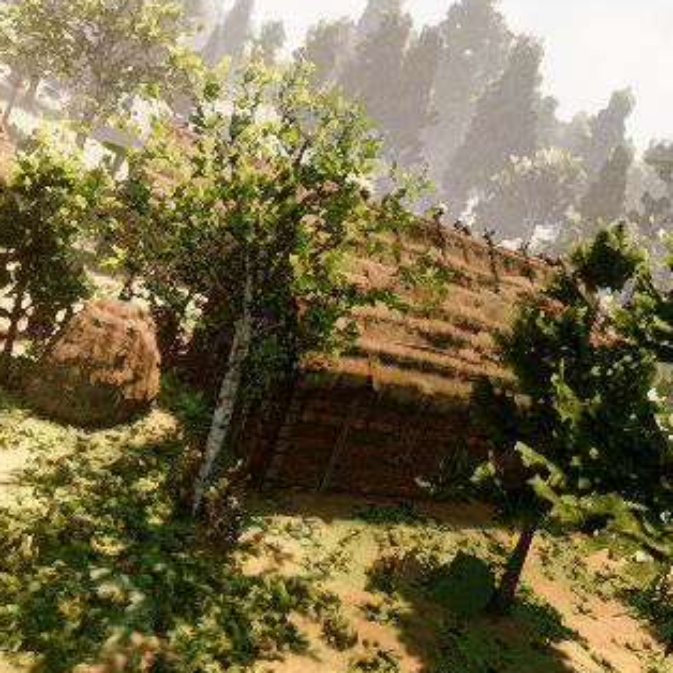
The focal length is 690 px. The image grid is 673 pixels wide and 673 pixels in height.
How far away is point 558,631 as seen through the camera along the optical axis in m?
15.0

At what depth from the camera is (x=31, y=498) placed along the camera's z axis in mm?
15454

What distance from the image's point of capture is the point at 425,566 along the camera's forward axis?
1668cm

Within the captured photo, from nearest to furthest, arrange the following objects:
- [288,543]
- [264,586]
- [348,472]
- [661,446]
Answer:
[661,446], [264,586], [288,543], [348,472]

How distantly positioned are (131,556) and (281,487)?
209 inches

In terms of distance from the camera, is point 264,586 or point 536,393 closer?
point 264,586

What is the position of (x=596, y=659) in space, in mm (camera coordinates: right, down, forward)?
(5574, 6765, 14325)

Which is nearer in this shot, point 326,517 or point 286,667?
point 286,667

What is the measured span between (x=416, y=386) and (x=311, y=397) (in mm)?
2853

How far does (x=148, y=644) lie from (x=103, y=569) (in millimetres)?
2133

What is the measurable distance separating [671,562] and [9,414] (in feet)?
52.1

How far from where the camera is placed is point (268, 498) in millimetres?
17811

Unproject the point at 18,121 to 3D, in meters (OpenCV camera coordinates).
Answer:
(-30.84, -21.69, 72.11)

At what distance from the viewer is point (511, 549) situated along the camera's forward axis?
19319mm

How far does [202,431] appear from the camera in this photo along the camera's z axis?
67.2ft

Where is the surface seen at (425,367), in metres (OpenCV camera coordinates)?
(2.65, 0.84, 19.37)

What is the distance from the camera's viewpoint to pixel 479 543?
19111 mm

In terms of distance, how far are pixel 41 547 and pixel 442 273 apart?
12.9 meters

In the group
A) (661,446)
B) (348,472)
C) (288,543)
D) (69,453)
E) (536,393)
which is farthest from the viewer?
(348,472)

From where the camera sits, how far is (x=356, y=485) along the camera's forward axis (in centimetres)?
1965

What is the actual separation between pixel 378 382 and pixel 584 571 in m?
8.62

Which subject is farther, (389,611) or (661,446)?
(389,611)

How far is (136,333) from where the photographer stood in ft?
64.7
